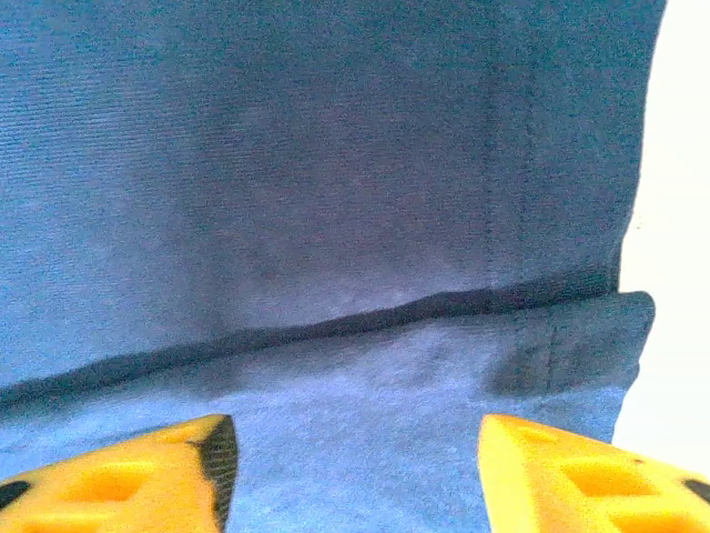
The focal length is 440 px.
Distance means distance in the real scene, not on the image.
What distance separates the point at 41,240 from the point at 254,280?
44 millimetres

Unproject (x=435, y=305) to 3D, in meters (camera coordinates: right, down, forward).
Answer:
(0.018, 0.008, 0.097)

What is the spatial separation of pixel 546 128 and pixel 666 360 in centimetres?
6.8

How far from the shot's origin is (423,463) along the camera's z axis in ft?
0.404

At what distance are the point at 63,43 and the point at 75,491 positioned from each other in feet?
0.231

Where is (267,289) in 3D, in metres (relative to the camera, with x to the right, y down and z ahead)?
(-0.019, 0.004, 0.095)

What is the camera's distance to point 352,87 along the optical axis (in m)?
0.075

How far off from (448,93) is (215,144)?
0.043m

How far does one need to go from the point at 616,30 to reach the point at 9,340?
0.138 m

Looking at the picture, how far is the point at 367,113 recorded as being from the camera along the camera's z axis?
0.077 metres

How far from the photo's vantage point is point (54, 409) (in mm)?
107

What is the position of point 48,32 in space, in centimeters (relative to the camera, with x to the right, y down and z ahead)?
(-4.9, -3.8, 6.9)

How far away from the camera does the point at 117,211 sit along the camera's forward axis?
3.39 inches

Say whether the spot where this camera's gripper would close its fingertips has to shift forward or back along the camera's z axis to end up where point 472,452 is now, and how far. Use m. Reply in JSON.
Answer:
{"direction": "forward", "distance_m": 0.027}

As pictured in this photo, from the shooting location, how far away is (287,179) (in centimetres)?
8.3

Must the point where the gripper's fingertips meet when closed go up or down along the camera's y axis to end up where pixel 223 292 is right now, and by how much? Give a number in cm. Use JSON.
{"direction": "up", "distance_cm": 3.1}

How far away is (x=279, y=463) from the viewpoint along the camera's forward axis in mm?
124

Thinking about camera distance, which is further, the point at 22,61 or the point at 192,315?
the point at 192,315

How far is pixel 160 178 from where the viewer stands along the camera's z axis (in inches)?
3.26

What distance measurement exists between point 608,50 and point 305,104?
0.166 feet

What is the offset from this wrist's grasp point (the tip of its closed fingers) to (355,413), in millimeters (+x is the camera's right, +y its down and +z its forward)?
(-1, 2, 20)

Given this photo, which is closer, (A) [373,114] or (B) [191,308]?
(A) [373,114]

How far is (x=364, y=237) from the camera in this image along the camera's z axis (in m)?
0.089

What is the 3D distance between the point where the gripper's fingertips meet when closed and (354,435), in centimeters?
2.6
